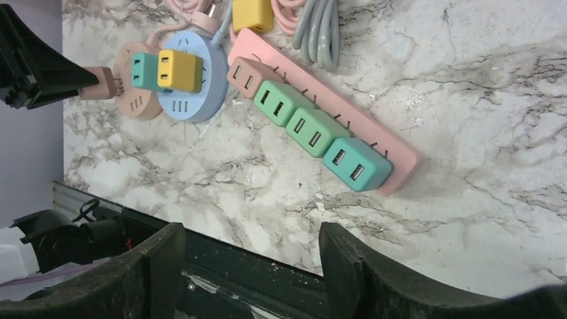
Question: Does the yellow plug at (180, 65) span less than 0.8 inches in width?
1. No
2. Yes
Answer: 1. No

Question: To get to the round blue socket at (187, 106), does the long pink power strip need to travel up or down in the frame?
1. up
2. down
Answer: 2. down

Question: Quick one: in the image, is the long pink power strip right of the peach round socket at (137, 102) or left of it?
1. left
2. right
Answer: 2. right

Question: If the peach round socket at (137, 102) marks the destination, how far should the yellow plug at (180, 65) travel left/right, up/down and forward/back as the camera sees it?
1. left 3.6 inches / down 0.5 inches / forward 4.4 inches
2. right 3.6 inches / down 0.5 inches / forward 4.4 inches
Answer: 1. left 3.6 inches / down 0.5 inches / forward 4.4 inches

